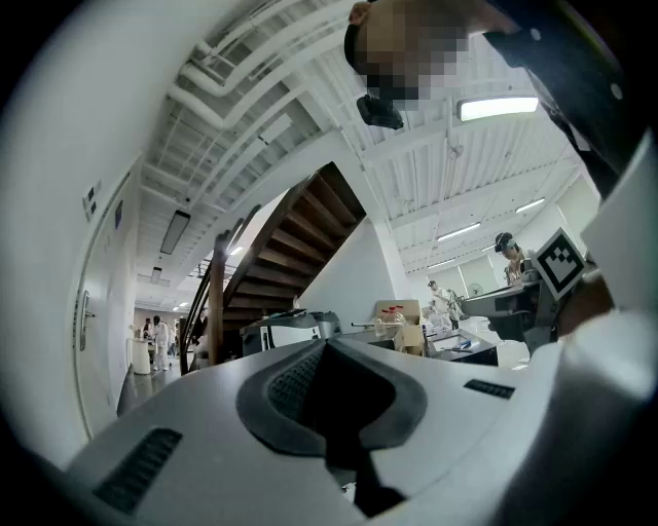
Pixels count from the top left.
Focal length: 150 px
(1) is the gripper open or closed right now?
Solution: it looks open
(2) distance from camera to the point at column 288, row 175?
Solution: 1.39 meters
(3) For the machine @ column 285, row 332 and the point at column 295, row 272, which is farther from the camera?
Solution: The point at column 295, row 272
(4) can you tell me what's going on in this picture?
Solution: it's a fisheye view of a bright indoor workspace with a dark gripper part over a grey surface, a brown staircase, white ceiling pipes, cluttered tables and several people around.
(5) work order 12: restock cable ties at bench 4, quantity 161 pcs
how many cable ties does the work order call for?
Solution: 161 pcs
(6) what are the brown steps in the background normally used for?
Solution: they're used for walking up or down between floors.
